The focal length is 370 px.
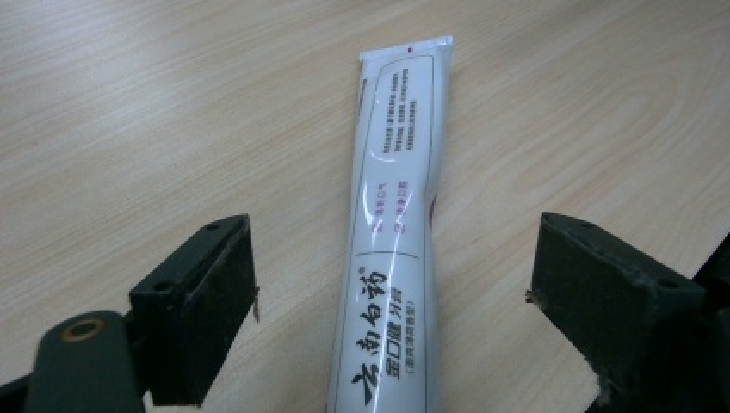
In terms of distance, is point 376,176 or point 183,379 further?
point 376,176

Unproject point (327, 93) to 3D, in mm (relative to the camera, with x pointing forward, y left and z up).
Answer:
(181, 17, 55)

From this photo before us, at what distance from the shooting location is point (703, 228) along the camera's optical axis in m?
0.148

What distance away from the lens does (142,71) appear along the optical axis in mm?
185

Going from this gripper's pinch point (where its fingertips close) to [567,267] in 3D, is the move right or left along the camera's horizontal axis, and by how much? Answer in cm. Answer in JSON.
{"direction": "right", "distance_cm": 3.3}

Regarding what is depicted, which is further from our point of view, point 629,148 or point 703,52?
point 703,52

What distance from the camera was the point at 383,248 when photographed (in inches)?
4.25

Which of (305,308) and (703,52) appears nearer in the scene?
(305,308)

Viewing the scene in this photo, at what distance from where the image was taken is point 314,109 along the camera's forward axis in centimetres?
17.5

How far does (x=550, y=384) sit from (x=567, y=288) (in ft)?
0.175

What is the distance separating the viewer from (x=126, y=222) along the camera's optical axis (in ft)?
0.459

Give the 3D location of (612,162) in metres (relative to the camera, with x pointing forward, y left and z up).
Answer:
(0.164, -0.110, 0.019)

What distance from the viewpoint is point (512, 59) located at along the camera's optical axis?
0.200 meters

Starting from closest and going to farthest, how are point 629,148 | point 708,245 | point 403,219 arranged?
1. point 403,219
2. point 708,245
3. point 629,148

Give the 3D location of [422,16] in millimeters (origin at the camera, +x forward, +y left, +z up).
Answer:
(219, -35, 112)

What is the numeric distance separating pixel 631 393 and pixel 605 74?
0.185 meters

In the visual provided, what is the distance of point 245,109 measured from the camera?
0.570ft

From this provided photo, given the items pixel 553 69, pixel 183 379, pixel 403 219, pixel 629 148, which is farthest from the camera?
pixel 553 69

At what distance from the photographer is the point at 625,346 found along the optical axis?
66 millimetres

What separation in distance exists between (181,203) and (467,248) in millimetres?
111

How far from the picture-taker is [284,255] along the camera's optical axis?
13.6 cm

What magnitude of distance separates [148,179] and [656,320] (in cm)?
16.5

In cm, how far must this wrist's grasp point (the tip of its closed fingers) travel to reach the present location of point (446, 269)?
3.4

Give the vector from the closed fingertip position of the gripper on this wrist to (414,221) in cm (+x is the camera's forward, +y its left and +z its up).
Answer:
(0.1, -0.5, 0.2)

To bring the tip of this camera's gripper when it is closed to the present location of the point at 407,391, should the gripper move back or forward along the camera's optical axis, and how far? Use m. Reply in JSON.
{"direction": "back", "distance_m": 0.023}

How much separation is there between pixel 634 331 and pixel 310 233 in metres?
0.103

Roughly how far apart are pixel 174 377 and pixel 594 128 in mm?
192
